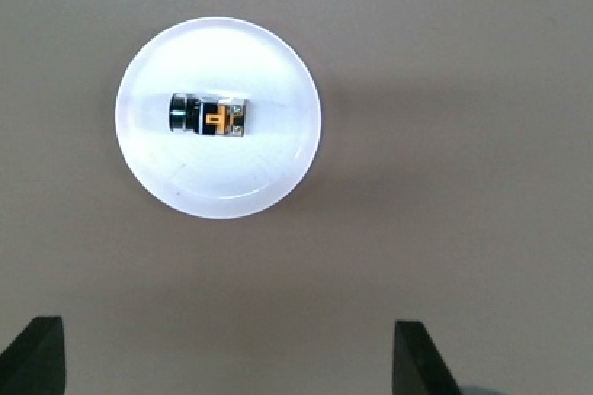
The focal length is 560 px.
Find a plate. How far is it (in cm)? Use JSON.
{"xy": [226, 188], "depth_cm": 53.8}
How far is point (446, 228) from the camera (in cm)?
54.3
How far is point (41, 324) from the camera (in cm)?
14.1
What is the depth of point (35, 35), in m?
0.508
